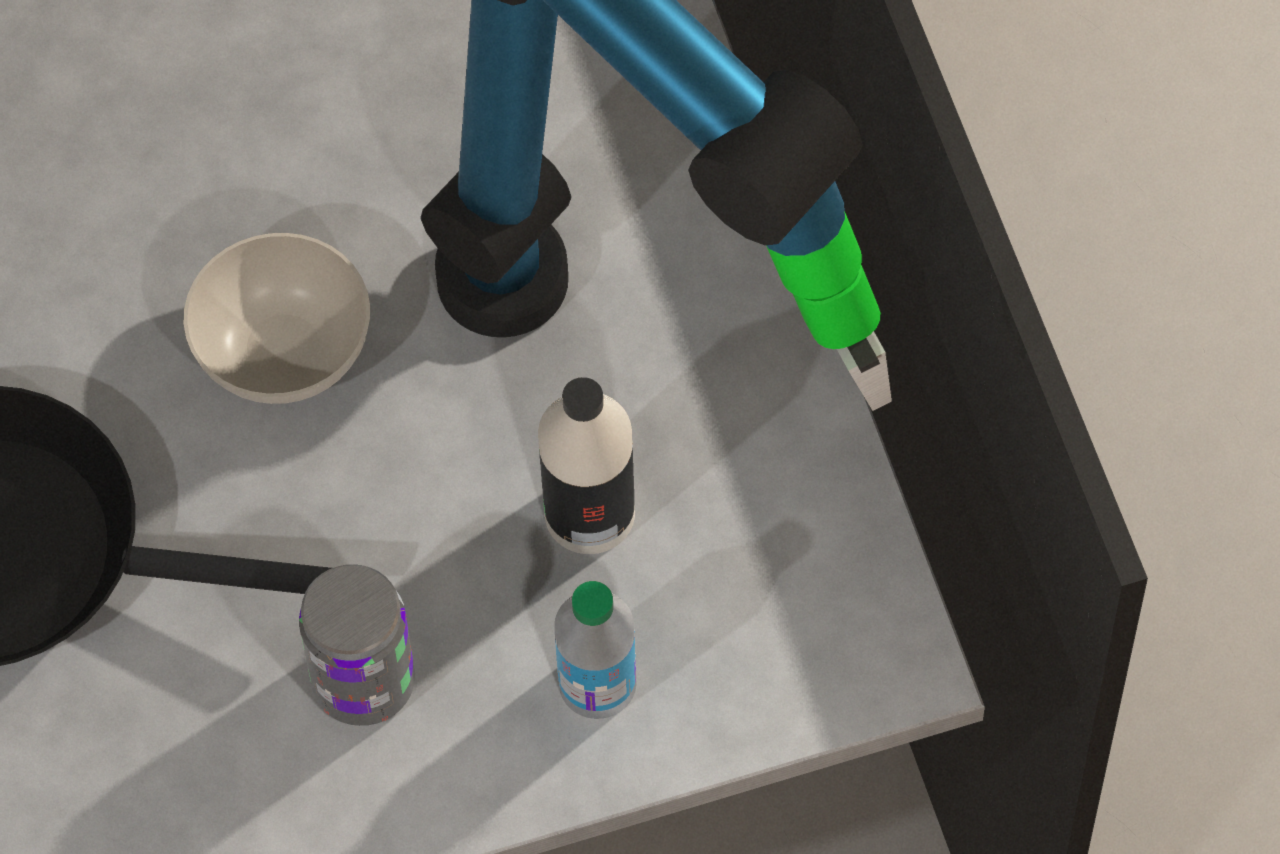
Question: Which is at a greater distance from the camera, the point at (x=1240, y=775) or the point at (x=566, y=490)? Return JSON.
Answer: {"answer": "point at (x=1240, y=775)"}

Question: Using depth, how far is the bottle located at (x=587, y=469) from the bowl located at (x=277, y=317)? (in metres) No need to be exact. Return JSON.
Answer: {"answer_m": 0.4}

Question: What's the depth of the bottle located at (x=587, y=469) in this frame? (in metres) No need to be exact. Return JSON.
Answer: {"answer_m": 3.1}

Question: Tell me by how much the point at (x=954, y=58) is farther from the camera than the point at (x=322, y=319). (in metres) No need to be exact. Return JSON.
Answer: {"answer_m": 1.1}

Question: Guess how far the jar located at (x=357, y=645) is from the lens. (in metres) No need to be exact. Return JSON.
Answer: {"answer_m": 3.1}

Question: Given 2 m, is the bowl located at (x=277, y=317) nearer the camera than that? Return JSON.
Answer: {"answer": false}

